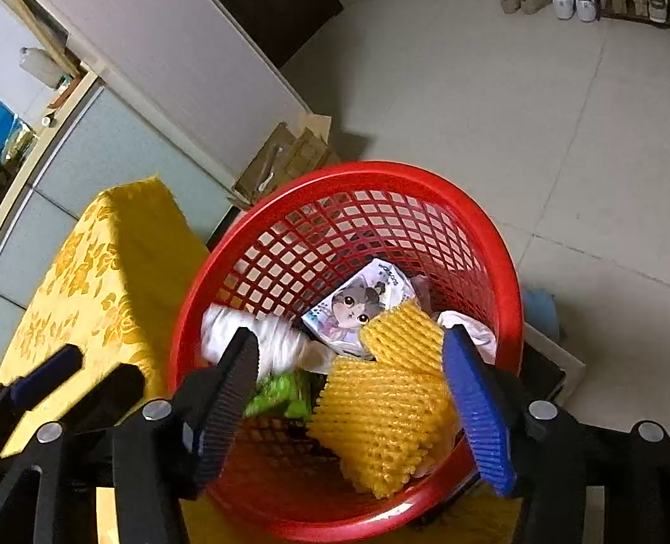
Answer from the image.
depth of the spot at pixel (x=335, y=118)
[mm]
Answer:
roughly 1430 millimetres
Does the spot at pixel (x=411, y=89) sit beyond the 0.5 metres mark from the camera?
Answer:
yes
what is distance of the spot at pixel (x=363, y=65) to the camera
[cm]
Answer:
roughly 152.0 centimetres
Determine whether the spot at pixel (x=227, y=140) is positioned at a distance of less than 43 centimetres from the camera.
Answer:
no
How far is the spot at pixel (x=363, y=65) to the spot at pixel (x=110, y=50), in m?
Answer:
roughly 1.119 metres
